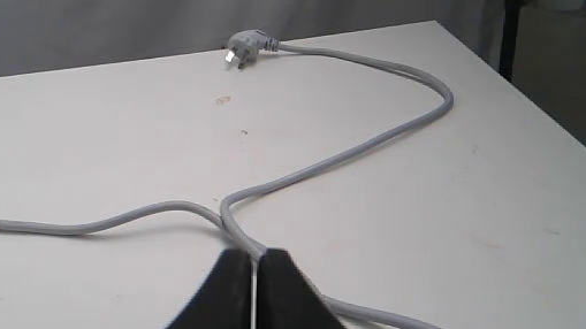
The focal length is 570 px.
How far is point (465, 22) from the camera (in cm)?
102.7
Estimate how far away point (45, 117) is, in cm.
56.4
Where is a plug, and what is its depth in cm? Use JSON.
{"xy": [245, 43], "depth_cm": 62.3}
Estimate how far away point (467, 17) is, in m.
1.02
